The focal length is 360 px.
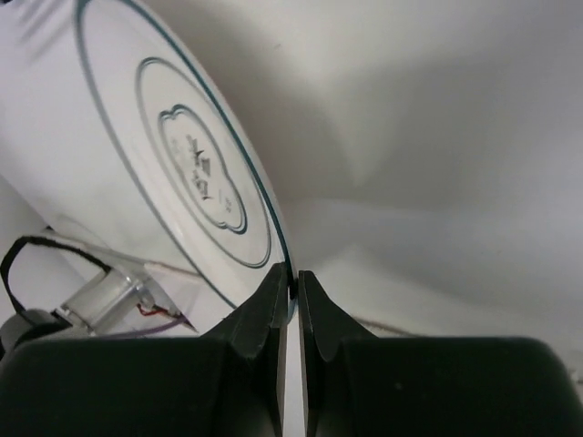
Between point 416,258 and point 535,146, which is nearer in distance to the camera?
point 535,146

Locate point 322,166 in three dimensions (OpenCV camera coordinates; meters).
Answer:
(0.011, -0.025, 0.157)

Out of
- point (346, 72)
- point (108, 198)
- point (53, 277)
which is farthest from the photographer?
point (53, 277)

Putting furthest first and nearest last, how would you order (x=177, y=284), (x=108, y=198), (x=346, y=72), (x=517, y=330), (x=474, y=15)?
(x=177, y=284) → (x=108, y=198) → (x=517, y=330) → (x=346, y=72) → (x=474, y=15)

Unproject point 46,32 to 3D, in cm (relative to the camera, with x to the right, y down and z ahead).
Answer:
(-15.3, -11.6, 21.5)

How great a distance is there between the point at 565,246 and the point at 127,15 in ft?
0.644

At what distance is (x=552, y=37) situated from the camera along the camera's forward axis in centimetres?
8.7

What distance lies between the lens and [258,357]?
0.054 metres

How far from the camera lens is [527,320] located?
0.150 m

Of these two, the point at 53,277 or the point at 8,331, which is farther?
the point at 53,277

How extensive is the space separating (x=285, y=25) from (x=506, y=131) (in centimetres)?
8.1

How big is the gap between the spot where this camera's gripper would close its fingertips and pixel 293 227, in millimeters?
55

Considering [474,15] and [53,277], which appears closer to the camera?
[474,15]

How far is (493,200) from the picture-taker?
12.3cm

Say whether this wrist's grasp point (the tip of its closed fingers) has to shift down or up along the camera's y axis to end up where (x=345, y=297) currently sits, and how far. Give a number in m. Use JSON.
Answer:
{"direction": "down", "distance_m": 0.024}

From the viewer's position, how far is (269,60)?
13.8cm

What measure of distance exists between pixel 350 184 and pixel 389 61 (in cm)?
5.5

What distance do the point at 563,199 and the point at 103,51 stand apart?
0.214 meters

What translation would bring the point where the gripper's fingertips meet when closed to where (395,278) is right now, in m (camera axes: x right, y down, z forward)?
(0.052, 0.006, 0.031)

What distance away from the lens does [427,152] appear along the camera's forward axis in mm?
126

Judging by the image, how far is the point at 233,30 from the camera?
5.42 inches

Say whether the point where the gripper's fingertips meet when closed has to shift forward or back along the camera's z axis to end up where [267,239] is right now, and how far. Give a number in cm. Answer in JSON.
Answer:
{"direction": "forward", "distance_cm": 4.6}

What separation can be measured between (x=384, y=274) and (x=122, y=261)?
0.391 m

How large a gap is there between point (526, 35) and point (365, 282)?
5.35 inches

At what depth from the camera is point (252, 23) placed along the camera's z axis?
131 mm

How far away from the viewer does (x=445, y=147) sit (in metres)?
0.121

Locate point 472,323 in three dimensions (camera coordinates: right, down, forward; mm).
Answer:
(83, 48, 170)
